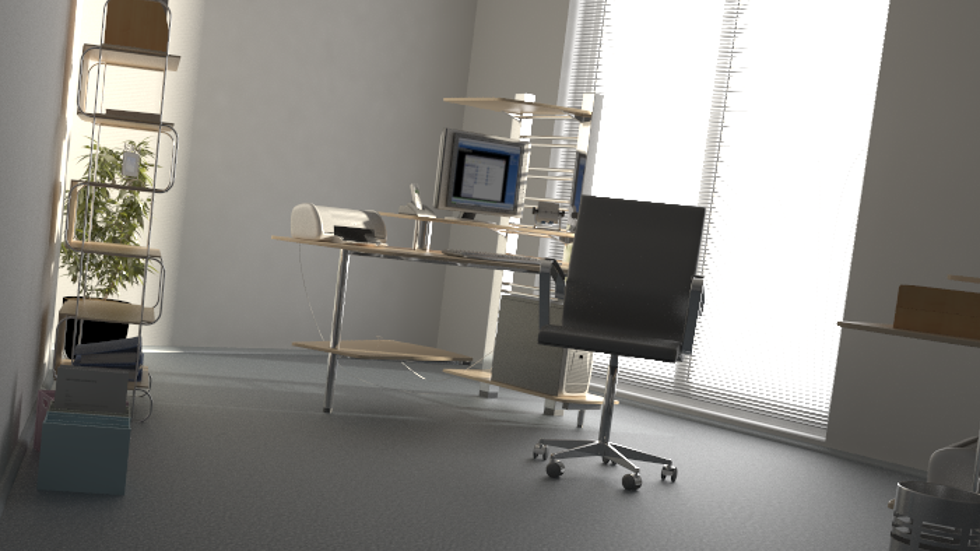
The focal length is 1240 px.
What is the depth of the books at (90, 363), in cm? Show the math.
Edge pixels: (72, 365), (140, 367)
True span ≈ 27.1 cm
Span in the image = sqrt((140 - 72)^2 + (367 - 365)^2) = 68 px
Distance = focal length * true span / span in the image = 1240 * 27.1 / 68 = 494.2 cm
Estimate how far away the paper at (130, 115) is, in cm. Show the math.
Edge pixels: (105, 113), (160, 119)
True span ≈ 22.2 cm
Span in the image = sqrt((160 - 105)^2 + (119 - 113)^2) = 55 px
Distance = focal length * true span / span in the image = 1240 * 22.2 / 55 = 500.5 cm
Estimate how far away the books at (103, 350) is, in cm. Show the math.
Edge pixels: (73, 359), (141, 351)
True span ≈ 27.1 cm
Span in the image = sqrt((141 - 73)^2 + (359 - 351)^2) = 68 px
Distance = focal length * true span / span in the image = 1240 * 27.1 / 68 = 494.2 cm
